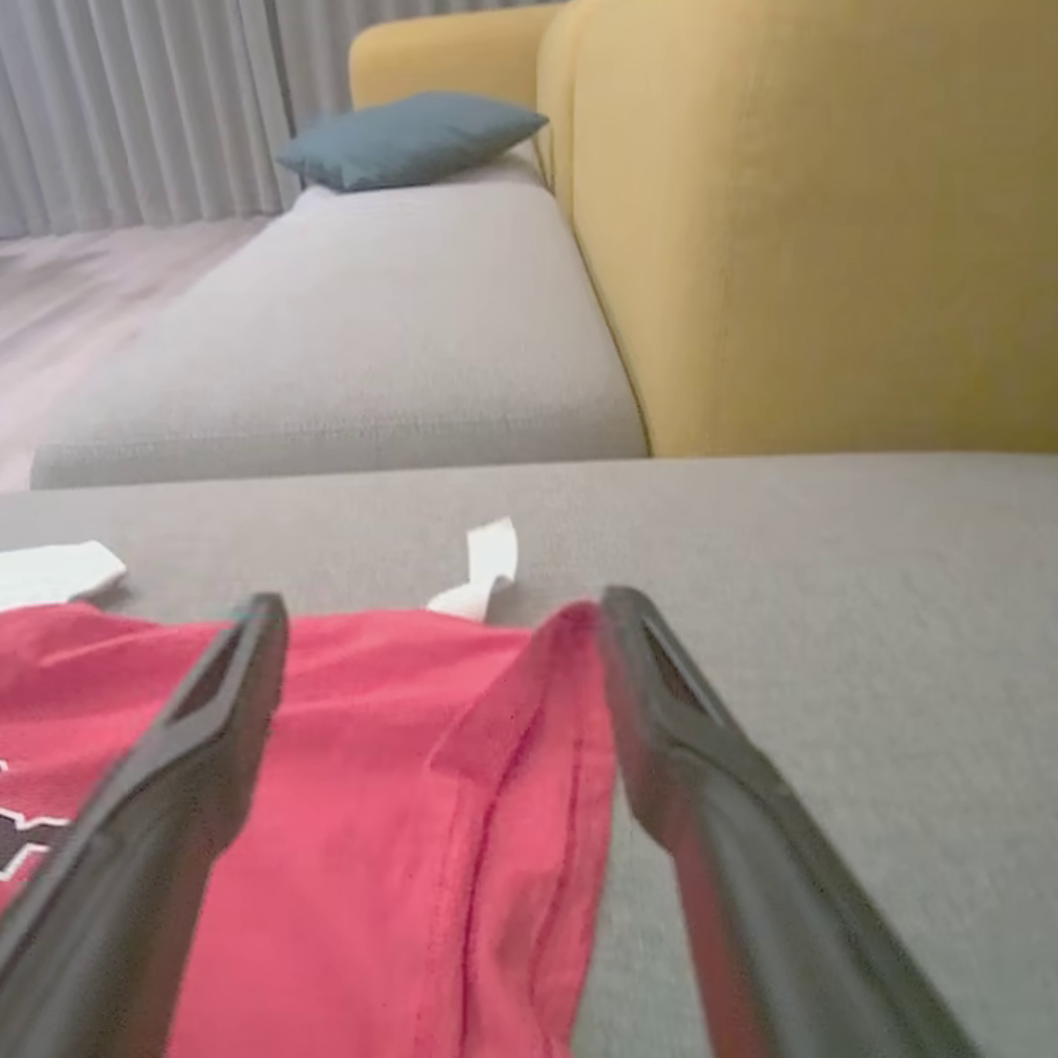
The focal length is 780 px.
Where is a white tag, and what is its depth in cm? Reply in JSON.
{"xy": [462, 603], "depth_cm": 32.7}
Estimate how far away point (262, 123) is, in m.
3.458
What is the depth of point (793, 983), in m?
0.059
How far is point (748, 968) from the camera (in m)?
0.063
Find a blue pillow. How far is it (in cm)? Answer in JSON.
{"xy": [412, 141], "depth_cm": 159.5}
